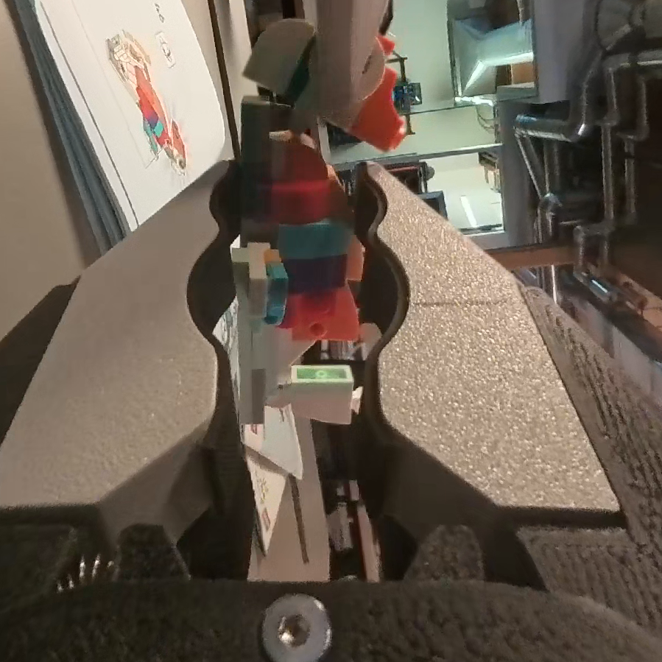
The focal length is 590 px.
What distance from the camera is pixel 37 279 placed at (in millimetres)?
162

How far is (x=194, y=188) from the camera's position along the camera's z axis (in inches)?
4.55

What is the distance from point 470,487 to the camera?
0.231 ft

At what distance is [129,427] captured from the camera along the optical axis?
7.5 centimetres

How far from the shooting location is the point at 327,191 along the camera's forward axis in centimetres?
12.5

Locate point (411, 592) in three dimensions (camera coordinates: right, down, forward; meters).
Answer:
(0.007, 0.022, 0.059)

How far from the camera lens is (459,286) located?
0.096 meters

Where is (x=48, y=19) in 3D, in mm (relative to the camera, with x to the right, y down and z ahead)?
(-86, -95, 161)

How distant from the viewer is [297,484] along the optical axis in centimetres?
59.8

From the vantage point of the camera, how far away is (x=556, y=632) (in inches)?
2.23

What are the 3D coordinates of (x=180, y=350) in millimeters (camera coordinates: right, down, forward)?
(-21, 2, 84)

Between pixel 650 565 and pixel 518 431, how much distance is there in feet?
0.058

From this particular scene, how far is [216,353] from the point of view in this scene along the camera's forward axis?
0.084 meters
